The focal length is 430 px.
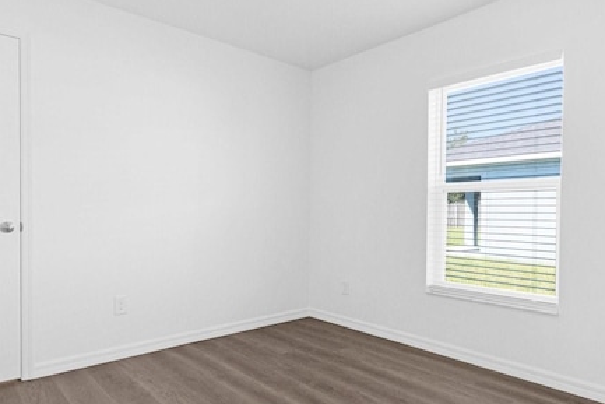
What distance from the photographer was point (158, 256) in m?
3.47

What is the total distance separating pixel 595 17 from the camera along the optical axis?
8.06ft

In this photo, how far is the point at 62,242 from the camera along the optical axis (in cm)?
301

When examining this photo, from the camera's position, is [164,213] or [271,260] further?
[271,260]

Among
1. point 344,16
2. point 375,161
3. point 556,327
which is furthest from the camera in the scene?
point 375,161

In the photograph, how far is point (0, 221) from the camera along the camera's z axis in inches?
110

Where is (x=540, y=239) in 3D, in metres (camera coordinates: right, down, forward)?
(1.56, 0.25, 2.77)

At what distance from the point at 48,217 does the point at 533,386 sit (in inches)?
131

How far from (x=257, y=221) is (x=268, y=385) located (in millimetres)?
1710

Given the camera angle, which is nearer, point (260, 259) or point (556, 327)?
point (556, 327)

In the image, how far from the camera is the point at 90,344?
312cm

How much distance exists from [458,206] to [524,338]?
3.39ft

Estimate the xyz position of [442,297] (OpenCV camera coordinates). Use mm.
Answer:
(1082, 732, 3285)

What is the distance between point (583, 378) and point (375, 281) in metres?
1.72

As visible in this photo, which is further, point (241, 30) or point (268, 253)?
point (268, 253)

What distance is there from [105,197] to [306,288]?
219 cm

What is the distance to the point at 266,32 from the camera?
362 centimetres

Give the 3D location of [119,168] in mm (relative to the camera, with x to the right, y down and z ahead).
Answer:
(-1351, -249, 3266)

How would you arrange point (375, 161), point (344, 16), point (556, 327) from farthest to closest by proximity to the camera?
point (375, 161) → point (344, 16) → point (556, 327)

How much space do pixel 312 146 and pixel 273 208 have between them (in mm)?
811

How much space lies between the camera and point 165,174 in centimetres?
352

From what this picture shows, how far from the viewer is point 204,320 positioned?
3.74m

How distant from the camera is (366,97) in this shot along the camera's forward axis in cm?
393
